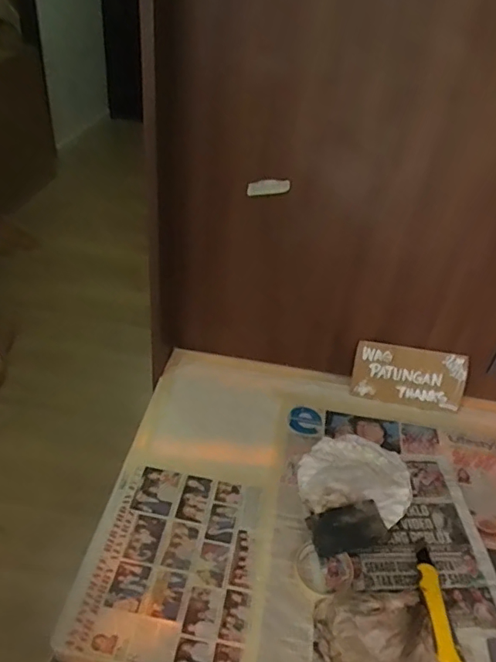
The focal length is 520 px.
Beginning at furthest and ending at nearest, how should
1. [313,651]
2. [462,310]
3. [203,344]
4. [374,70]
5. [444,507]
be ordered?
[203,344], [462,310], [444,507], [374,70], [313,651]

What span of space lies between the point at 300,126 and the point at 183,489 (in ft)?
2.04

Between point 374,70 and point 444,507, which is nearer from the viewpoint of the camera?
point 374,70

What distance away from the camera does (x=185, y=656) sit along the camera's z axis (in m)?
0.67

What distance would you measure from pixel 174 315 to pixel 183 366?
0.10 meters

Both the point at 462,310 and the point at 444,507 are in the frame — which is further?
the point at 462,310

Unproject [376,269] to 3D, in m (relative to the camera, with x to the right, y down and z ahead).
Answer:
(0.238, -0.113, 0.955)

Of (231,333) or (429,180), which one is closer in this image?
(429,180)

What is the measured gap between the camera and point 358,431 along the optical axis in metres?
0.97

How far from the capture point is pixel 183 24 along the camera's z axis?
0.73 meters

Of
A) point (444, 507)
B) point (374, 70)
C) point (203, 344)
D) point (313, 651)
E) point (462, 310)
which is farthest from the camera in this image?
point (203, 344)

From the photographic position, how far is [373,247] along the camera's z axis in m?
0.93

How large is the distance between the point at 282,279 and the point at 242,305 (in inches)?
3.89

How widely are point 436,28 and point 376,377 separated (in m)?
0.61

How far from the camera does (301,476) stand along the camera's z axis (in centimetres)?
88.5

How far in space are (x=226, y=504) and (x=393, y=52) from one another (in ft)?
2.43

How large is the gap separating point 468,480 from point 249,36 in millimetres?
819

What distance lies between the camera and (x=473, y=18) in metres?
0.71

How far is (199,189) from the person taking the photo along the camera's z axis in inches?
35.84

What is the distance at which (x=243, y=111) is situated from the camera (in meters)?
0.84

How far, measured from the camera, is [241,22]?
0.77 metres

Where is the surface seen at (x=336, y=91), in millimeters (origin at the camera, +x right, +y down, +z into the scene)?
(138, -374, 809)

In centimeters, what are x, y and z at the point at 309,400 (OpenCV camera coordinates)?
(12.1, 13.7, 101.7)
